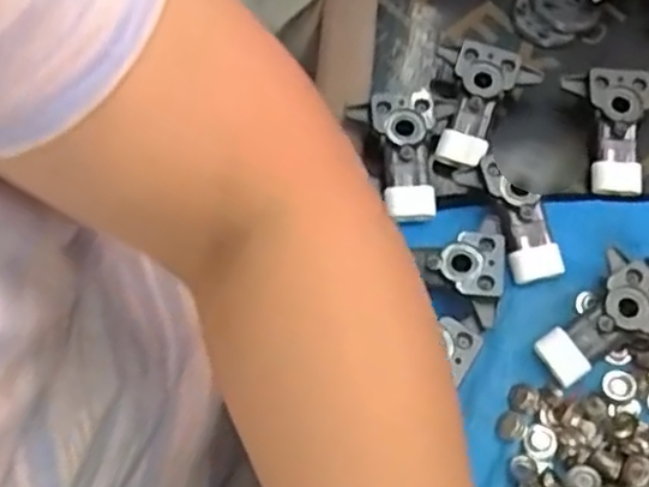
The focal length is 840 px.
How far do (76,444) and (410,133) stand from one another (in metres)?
0.22

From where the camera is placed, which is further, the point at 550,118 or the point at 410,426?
the point at 550,118

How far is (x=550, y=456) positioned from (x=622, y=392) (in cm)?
4.8

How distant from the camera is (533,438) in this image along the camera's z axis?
0.39 meters

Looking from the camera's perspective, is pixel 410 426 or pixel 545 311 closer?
pixel 410 426

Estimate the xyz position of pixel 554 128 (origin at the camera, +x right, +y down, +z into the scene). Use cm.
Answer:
(13.0, -6.5, 46.9)

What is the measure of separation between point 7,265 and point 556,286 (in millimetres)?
262

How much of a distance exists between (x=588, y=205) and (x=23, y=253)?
283 mm

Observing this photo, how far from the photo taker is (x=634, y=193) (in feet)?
1.43

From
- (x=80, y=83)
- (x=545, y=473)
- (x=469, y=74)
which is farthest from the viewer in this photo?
(x=469, y=74)

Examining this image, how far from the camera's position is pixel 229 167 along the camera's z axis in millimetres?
257

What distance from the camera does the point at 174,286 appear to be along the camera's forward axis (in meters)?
0.38

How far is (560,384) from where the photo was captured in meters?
0.40

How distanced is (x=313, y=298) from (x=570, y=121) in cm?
26.4

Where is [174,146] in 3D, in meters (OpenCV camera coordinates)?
(-0.045, -0.029, 0.254)

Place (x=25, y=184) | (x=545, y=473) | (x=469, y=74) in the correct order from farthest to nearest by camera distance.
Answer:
(x=469, y=74) > (x=545, y=473) > (x=25, y=184)

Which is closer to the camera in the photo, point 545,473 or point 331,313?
point 331,313

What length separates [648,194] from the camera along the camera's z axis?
436 mm

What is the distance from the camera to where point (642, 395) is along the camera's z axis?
39.9 centimetres

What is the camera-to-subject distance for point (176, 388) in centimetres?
39.3

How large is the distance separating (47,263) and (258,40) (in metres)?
0.11

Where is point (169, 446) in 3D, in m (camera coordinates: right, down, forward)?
(-0.074, 0.097, 0.403)

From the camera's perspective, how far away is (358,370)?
0.878ft
